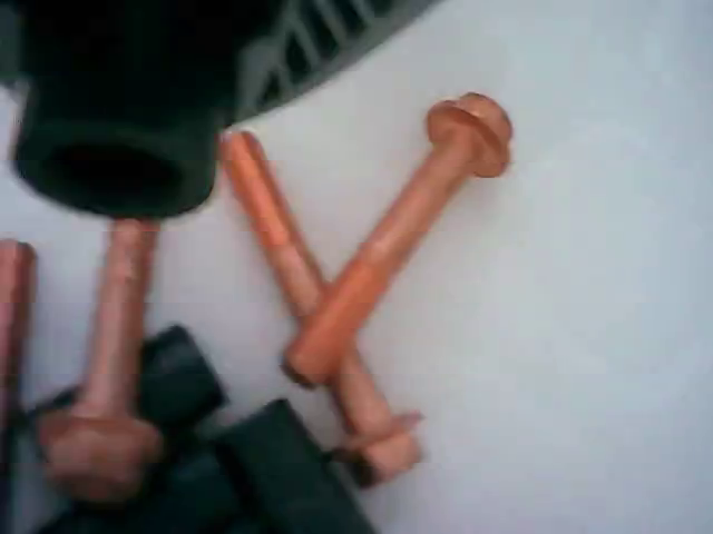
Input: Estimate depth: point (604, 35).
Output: Around 0.229 m.
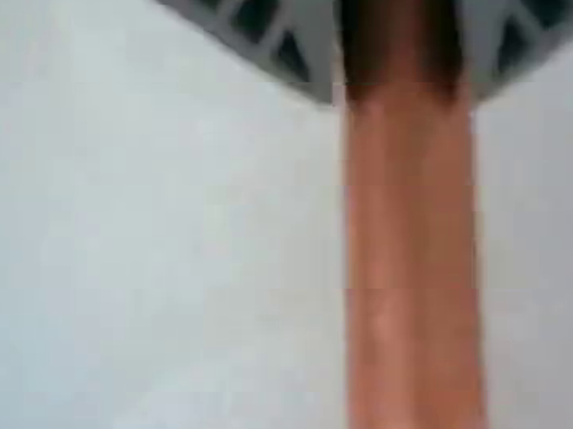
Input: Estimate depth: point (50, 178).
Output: Around 0.140 m.
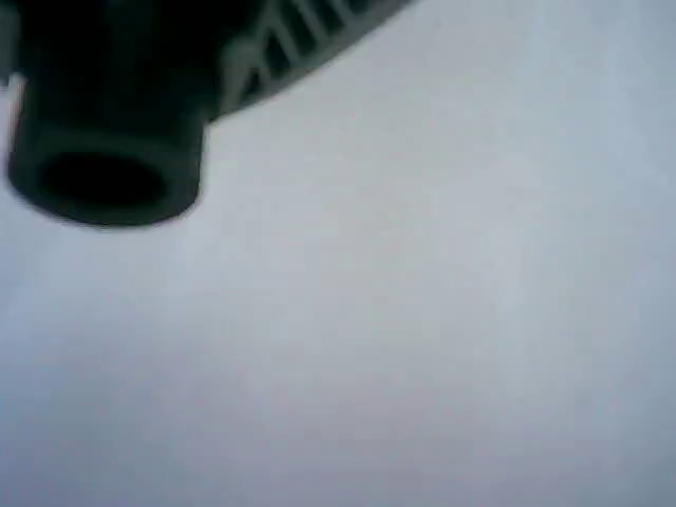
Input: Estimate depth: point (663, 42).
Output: Around 0.148 m.
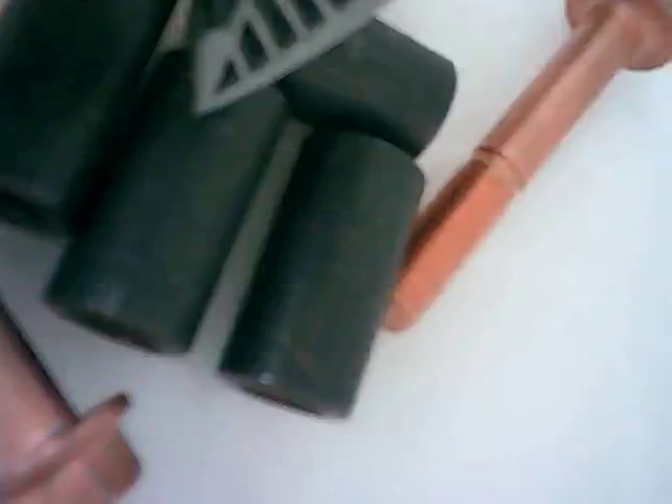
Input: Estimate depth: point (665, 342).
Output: Around 0.133 m.
